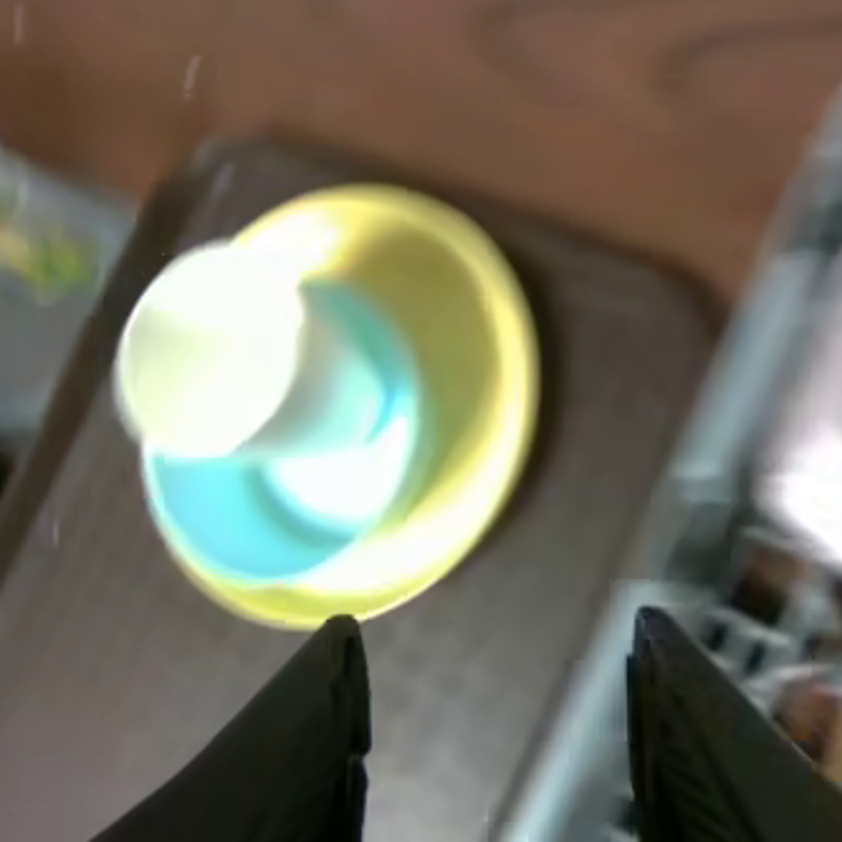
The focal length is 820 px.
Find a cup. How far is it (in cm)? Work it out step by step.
Pixel: (249, 378)
Opposite edges: (117, 351), (367, 351)
Span in pixels = 367 - 117 = 250 px
Physical span: about 9.1 cm
Distance = focal length * physical span / span in pixels = 820 * 9.1 / 250 = 29.8 cm
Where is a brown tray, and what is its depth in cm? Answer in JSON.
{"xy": [87, 673], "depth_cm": 38.3}
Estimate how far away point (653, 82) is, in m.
0.347
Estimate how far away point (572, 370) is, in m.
0.332
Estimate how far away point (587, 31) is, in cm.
36.4
